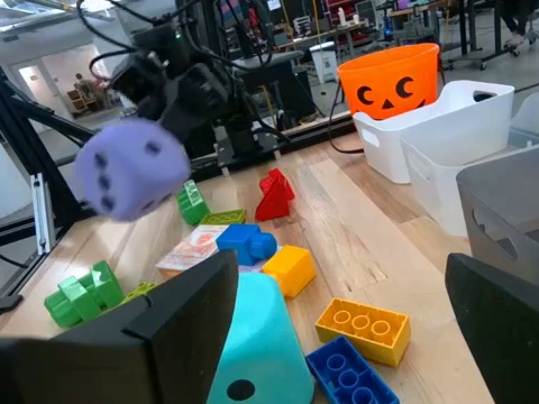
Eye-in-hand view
Query: Considering only the yellow brick @ x=290, y=265 and the blue brick @ x=352, y=385, is the blue brick @ x=352, y=385 in the foreground or the background?
Options: the foreground | the background
Result: the foreground
Query: With a depth crop keeping only points closer than some threshold, which of the blue brick @ x=352, y=385 or the yellow brick @ x=290, y=265 could be kept while the other is removed?
Options: the blue brick | the yellow brick
Result: the blue brick
